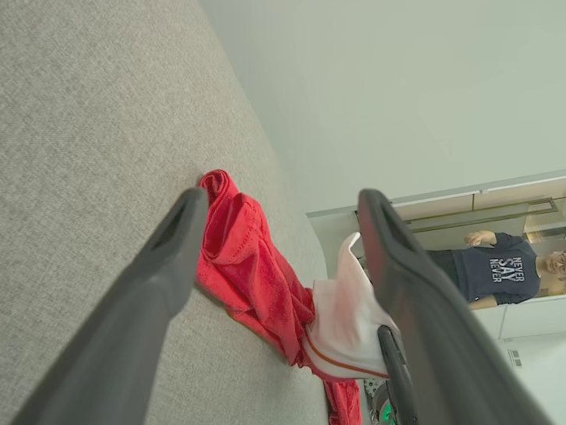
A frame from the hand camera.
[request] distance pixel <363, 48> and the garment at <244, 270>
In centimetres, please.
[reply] 54.5 centimetres
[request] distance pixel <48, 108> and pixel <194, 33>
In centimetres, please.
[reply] 19.4 centimetres
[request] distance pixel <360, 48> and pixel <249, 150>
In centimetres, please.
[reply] 40.0 centimetres
